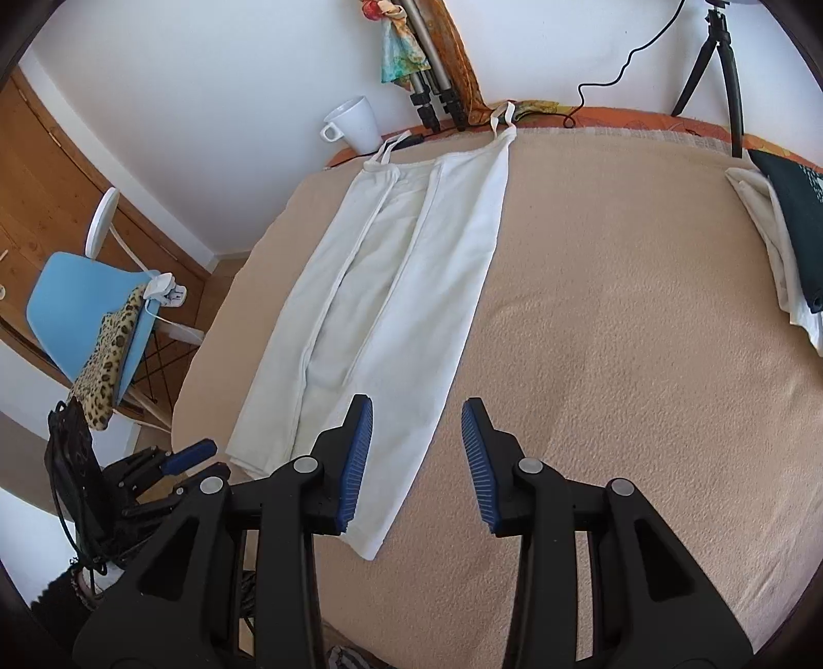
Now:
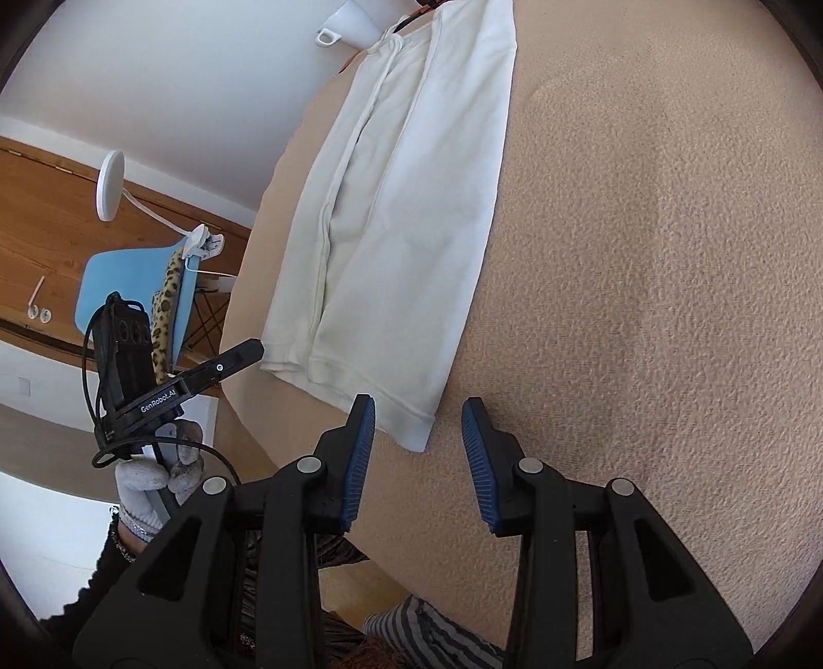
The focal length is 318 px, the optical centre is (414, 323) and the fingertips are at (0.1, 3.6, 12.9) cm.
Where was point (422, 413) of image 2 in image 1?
[376, 532]
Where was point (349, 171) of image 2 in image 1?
[329, 316]
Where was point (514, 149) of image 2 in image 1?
[465, 367]
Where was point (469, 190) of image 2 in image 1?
[427, 396]
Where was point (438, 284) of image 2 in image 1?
[395, 461]
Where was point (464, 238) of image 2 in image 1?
[418, 435]
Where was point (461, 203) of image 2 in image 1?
[419, 405]
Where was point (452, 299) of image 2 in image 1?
[404, 473]
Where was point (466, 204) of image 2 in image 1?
[423, 407]
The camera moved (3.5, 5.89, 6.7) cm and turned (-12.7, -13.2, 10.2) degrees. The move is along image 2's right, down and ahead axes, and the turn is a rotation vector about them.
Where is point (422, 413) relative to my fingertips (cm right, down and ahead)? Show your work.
Match in image 1: (376, 532)
Lens distortion: large, but it mostly cancels out here
Without the rotation = (376, 532) rotated by (12.7, 13.2, -10.2) degrees = (478, 441)
Parallax in x = 478 - 422 = 56 px
Pixels from centre = 478 - 414 = 64 px
Depth = (focal length * move right - pixels from centre * move ahead) / parallax = (318 * 3.5 - 64 * 6.7) / 56 = (1113 - 428.8) / 56 = 684.2 / 56 = 12.2 cm
Right of the camera = (x - centre x) * depth / focal length = (422 - 414) * 12.2 / 318 = 0.3 cm
Down from the camera = (y - centre y) * depth / focal length = (413 - 323) * 12.2 / 318 = 3.5 cm
Offset = (right, down, depth) - fingertips = (0.3, 3.5, 12.2) - (0.1, 3.6, 12.9) = (0.2, -0.1, -0.7) cm
Between the fingers? yes
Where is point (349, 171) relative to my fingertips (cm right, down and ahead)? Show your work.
Match in image 1: (329, 316)
Lens distortion: too large to triangulate
Estimated depth ≈ 23.0 cm
Right of the camera ≈ -5.2 cm
Down from the camera ≈ -12.2 cm
Offset = (right, down, depth) - fingertips = (-5.2, -12.2, 23.0) - (0.1, 3.6, 12.9) = (-5.3, -15.8, 10.1) cm
Between the fingers? no
